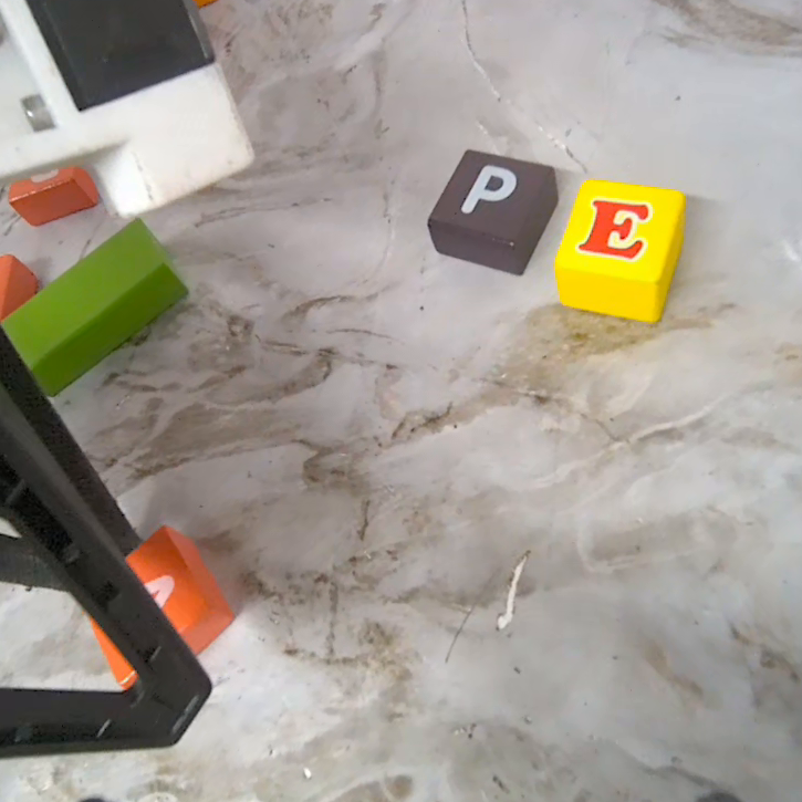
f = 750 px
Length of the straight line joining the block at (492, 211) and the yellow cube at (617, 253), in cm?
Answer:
4.2
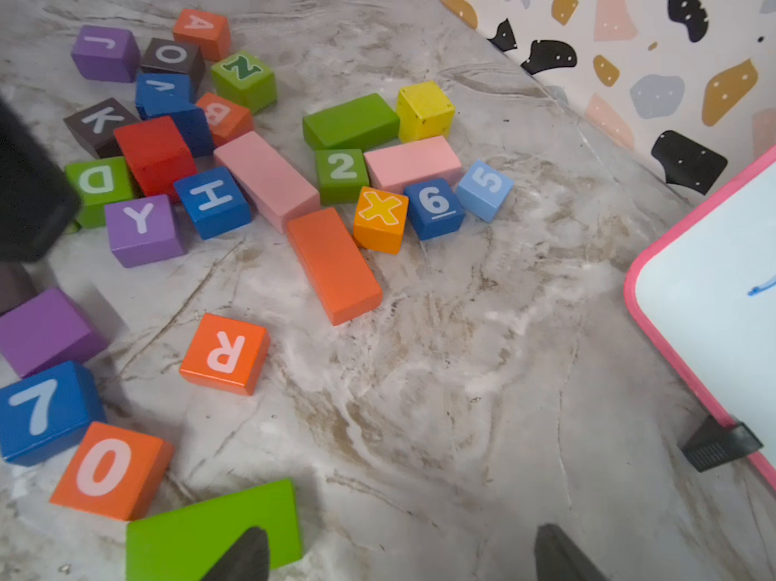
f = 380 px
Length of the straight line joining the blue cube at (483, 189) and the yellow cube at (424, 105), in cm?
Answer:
6.5
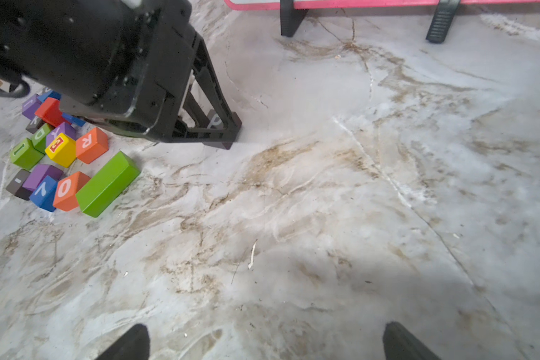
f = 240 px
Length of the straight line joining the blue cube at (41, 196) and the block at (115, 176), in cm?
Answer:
10.3
